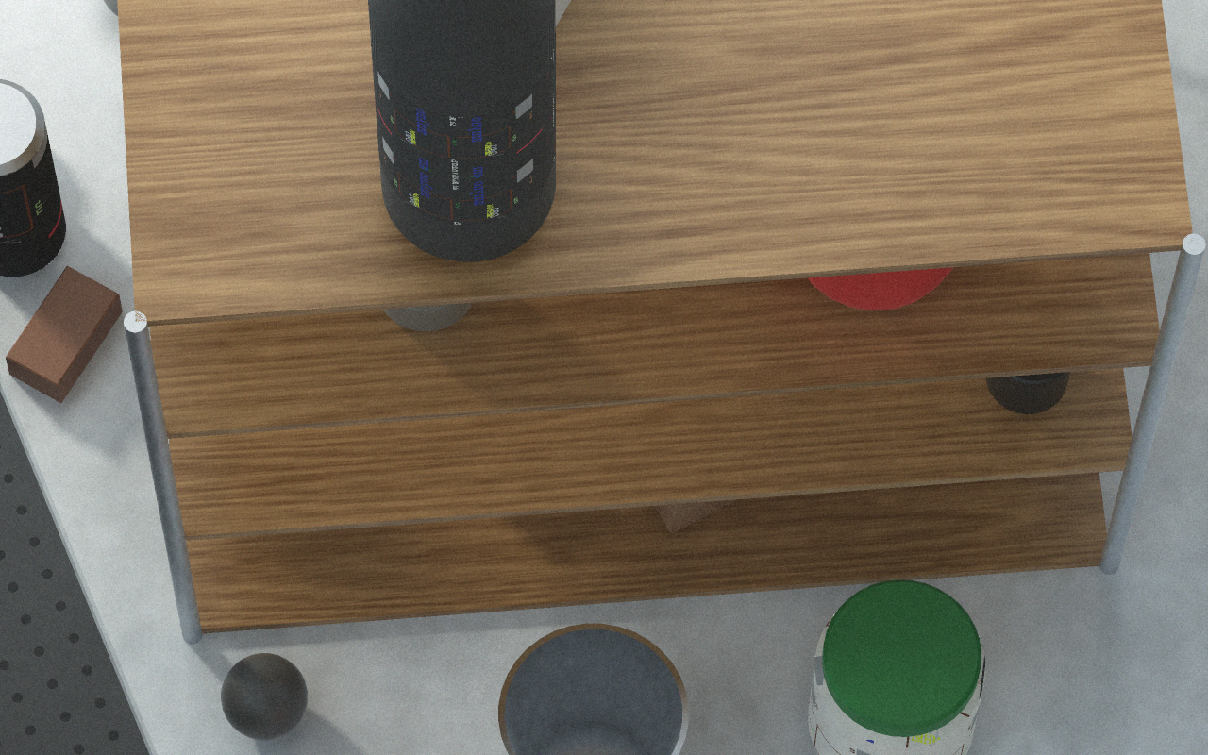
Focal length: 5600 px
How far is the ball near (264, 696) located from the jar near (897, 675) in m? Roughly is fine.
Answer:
0.3
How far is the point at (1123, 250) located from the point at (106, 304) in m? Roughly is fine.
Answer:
0.6
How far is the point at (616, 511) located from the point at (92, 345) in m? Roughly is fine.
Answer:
0.3
